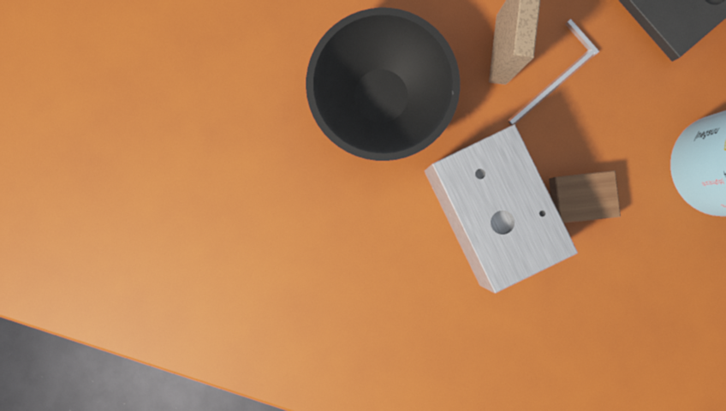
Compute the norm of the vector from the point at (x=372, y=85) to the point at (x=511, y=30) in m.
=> Approximately 0.104 m
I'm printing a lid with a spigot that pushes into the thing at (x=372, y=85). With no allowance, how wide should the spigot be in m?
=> Approximately 0.089 m
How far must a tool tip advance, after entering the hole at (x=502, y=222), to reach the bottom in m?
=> Approximately 0.010 m
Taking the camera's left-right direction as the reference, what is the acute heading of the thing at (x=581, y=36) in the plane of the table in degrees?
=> Approximately 41 deg
